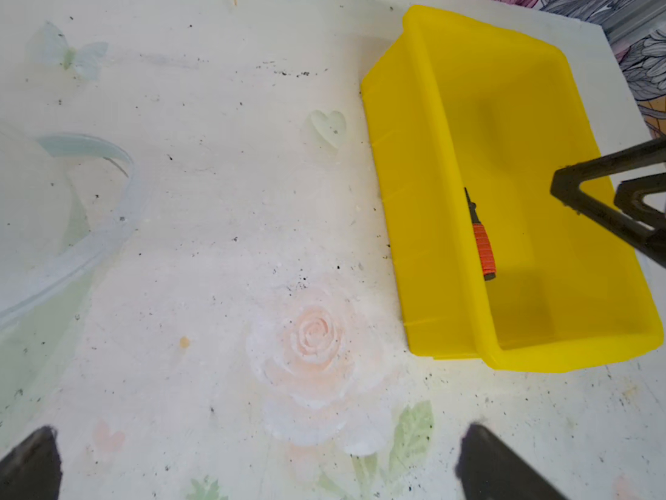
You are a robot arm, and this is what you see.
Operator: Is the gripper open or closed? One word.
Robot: Open
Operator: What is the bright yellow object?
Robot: A plastic bin.
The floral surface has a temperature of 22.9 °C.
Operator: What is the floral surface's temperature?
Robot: The floral surface's temperature is 22.9 °C.
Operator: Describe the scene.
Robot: A yellow plastic bin sits on a pale, speckled surface printed with a rose, leaves and hearts. Inside the bin is a small tool with a red and black handle. A clear, rounded object is partly visible on the left, and dark gripper parts show at the edges.
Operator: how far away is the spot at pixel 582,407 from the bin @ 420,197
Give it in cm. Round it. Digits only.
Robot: 24
